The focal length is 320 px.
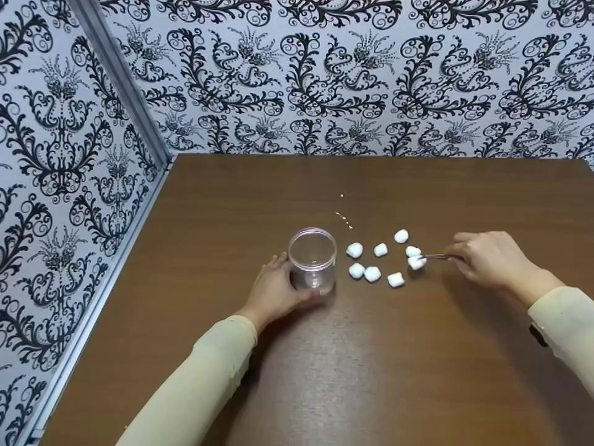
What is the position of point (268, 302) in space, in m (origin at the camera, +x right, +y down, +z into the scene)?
(-0.045, 0.128, 0.526)

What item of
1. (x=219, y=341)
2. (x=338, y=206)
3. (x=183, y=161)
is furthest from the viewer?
(x=183, y=161)

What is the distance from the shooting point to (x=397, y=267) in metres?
0.634

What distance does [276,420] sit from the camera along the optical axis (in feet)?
1.663

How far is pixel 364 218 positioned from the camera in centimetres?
73.6

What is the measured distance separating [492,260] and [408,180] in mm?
387

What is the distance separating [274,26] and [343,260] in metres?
0.475

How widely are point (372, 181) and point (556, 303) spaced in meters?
0.503

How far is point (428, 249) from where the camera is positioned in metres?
0.653

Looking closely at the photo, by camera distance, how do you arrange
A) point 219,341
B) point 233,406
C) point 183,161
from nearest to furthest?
point 219,341 → point 233,406 → point 183,161

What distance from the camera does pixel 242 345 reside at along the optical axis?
0.466 metres

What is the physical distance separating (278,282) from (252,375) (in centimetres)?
15.4

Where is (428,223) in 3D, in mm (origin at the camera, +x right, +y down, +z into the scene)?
(300, 2, 716)

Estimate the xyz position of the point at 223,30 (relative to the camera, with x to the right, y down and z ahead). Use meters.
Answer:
(-0.144, -0.379, 0.648)

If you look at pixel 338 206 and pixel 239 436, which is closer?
pixel 239 436

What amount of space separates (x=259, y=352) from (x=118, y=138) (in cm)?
57.9

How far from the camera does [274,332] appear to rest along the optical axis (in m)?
0.579

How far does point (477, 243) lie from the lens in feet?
1.592

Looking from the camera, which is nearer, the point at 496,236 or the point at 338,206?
the point at 496,236

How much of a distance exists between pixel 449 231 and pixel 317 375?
42.1 centimetres

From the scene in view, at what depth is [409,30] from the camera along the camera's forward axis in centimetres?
58.9

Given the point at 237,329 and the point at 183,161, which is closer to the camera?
the point at 237,329

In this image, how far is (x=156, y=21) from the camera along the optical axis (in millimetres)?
660
